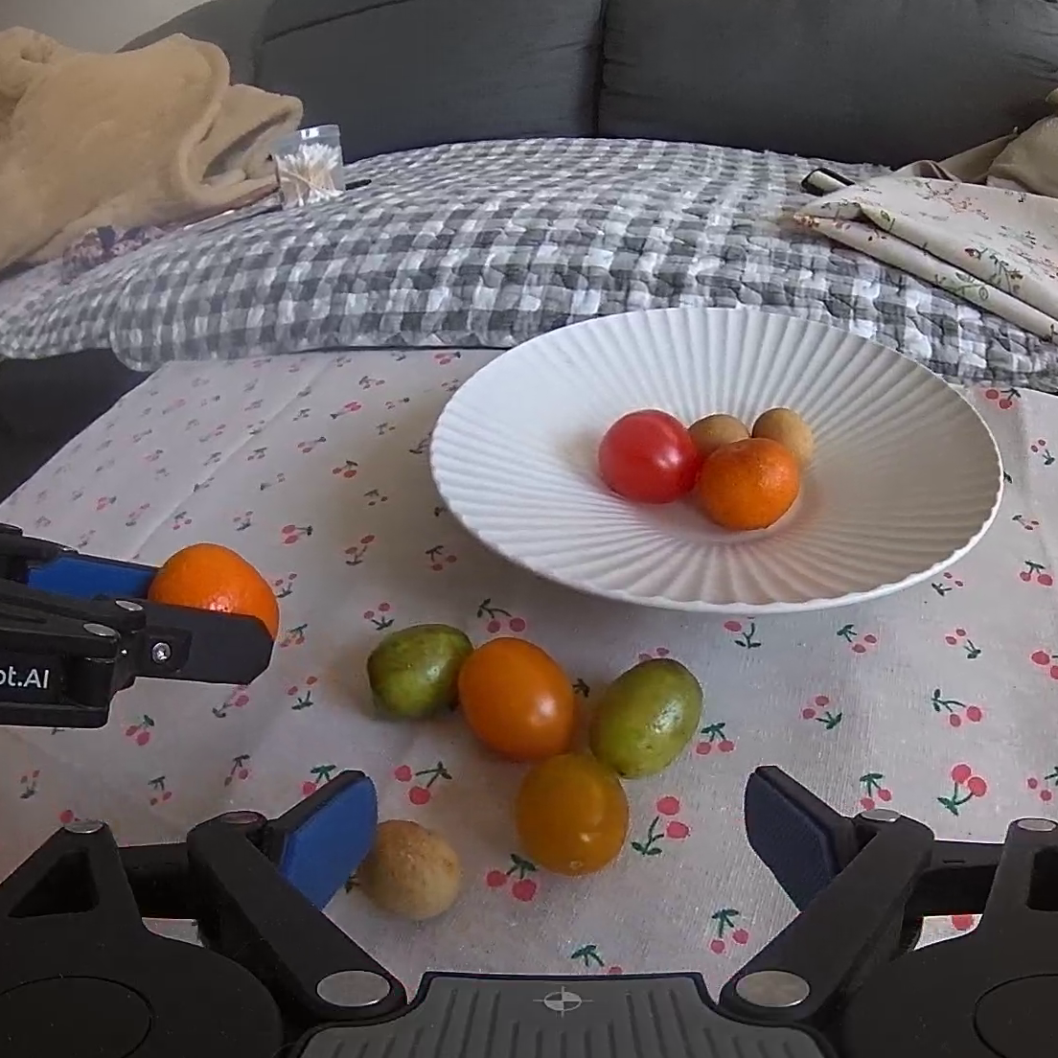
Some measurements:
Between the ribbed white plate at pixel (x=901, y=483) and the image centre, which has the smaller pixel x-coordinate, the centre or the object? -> The centre
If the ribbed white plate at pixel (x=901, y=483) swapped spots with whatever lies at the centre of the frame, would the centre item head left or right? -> Right
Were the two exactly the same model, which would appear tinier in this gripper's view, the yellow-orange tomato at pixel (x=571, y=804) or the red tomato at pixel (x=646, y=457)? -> The red tomato
